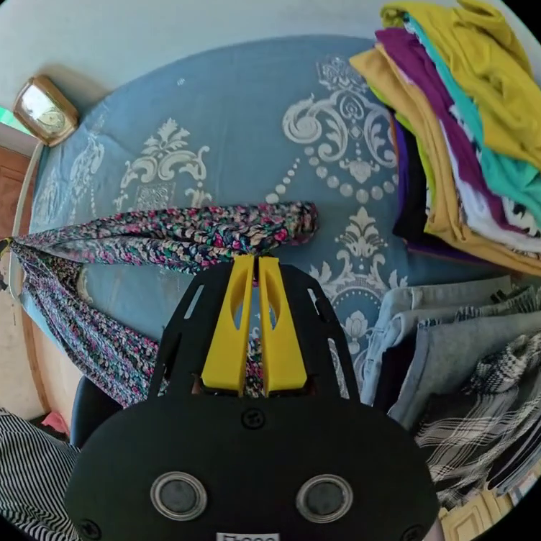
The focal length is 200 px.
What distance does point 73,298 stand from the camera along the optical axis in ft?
1.01

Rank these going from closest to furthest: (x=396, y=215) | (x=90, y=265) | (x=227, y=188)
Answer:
(x=396, y=215), (x=227, y=188), (x=90, y=265)

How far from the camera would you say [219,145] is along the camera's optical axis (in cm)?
25.4

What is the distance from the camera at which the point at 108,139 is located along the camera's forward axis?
315 millimetres

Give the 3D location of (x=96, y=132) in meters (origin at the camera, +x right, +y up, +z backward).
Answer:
(-0.463, 0.377, -0.332)

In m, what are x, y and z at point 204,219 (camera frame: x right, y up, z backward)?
(-0.078, 0.060, -0.226)

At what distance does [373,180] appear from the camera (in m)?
0.21

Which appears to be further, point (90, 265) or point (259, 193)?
point (90, 265)

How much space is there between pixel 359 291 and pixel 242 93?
1.112 feet

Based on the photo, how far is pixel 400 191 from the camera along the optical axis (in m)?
0.19

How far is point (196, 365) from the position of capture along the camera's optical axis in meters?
0.06

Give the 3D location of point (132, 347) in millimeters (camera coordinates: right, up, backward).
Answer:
(-223, -129, -268)

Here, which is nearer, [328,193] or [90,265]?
[328,193]

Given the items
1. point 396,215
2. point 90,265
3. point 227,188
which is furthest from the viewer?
point 90,265

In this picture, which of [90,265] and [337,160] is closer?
[337,160]

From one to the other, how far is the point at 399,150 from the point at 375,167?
0.121 ft

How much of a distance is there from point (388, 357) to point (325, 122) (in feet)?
0.93

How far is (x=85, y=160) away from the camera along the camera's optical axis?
0.34 metres

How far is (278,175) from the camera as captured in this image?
236 millimetres

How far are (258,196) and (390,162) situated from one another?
17.5cm

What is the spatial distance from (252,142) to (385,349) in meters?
0.29

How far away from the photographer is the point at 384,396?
145mm
